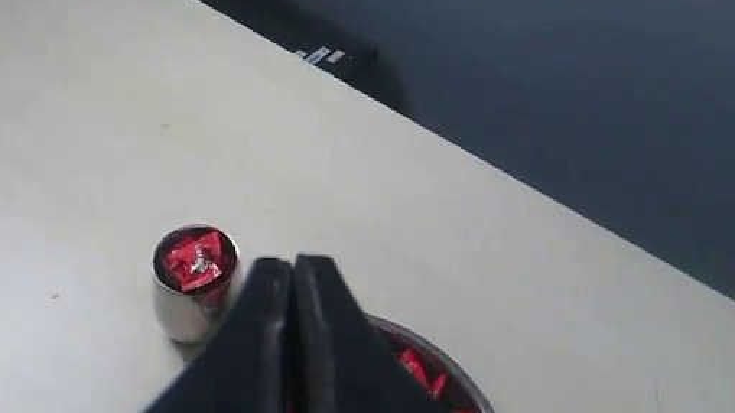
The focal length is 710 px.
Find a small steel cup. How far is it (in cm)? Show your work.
Position in the image: (188, 314)
Endpoints: (172, 336), (206, 226)
Span in the image = sqrt((206 - 172)**2 + (336 - 226)**2) = 115 px
Real span ~ 8.6 cm
Depth = focal length * real span / span in the image = 710 * 8.6 / 115 = 53.1 cm
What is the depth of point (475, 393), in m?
0.522
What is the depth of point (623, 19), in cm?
90.4
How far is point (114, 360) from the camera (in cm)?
56.8
